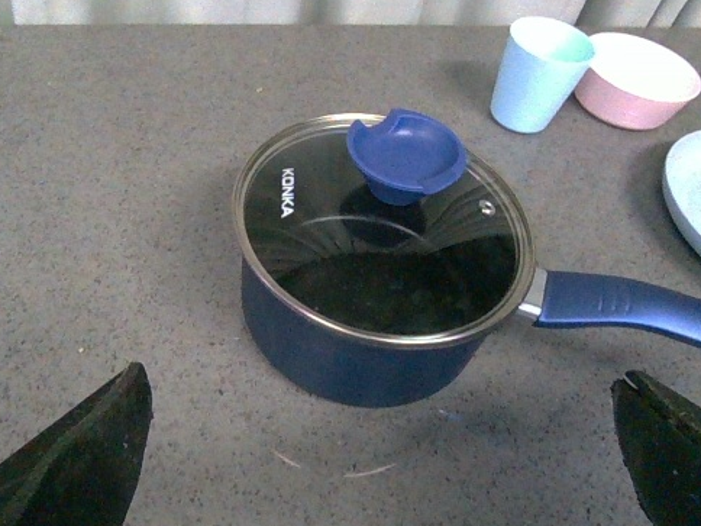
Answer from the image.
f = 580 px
> Please report the distance between the lens and point (x=220, y=496). Reply in plain English.
The depth is 11.3 in.
> What's the z-distance of point (x=183, y=149) from the camera? Reply in plain English.
It's roughly 17.9 in from the lens.
> Order point (x=312, y=87) and point (x=131, y=380) by distance to the camera: which is closest? Reply in plain English.
That would be point (x=131, y=380).
> Of point (x=202, y=97) and point (x=365, y=171), which one is farther from the camera? Reply in plain English.
I'd go with point (x=202, y=97).
> Can you tell how far point (x=464, y=10) is from the camera? Reply in plain English.
Roughly 27.0 in.
> What is the Euclidean distance between point (x=202, y=97) and point (x=220, y=496)? Reply in plain English.
approx 13.6 in
